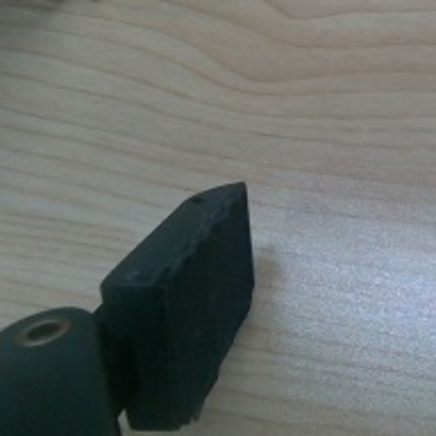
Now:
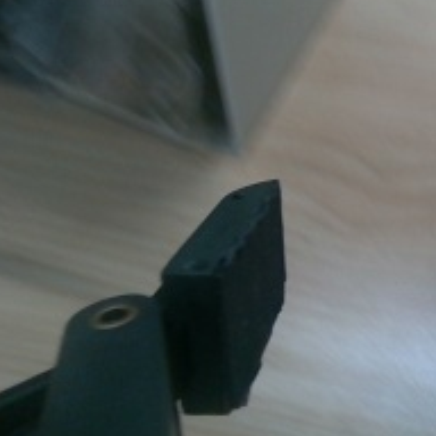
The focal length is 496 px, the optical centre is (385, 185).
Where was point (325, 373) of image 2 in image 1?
hidden
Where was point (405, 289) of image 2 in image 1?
[311, 153]
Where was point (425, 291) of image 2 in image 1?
[339, 155]
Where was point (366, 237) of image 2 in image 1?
[263, 91]
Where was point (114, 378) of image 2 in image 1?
on the gripper
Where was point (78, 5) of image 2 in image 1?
out of view
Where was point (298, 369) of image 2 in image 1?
hidden
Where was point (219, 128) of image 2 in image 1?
out of view
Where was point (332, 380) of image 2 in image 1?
hidden
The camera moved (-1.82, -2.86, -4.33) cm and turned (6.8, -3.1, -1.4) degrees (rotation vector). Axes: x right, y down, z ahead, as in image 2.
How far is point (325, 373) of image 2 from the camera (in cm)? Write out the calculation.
In image 1: hidden, so can't triangulate
Depth by eye: about 15.0 cm
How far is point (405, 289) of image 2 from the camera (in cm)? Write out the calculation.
In image 1: (311, 153)
Lens distortion: small
With the camera's turn undone = (311, 153) rotated by (-6.8, 3.1, 1.4) degrees = (338, 211)
Disparity in y = 211 - 289 = -78 px
Pixels from centre = 211 - 185 = 26 px
Depth = (focal length * move down - pixels from centre * move ahead) / disparity = (496 * (-2.86) - 26 * (-4.33)) / (-78) = (-1418.56 - (-112.58)) / (-78) = -1305.98 / (-78) = 16.7 cm
